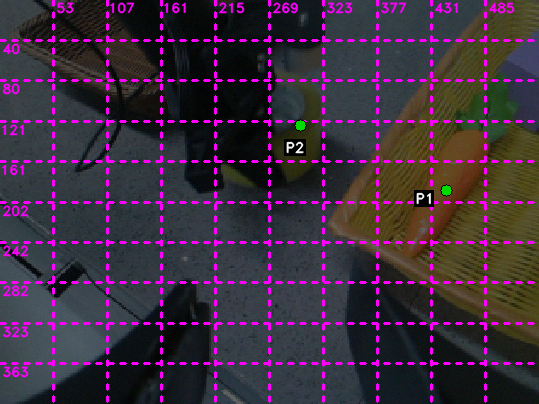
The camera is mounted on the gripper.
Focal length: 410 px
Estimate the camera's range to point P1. 343 millimetres
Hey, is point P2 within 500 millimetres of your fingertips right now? yes
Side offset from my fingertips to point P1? 143 millimetres right
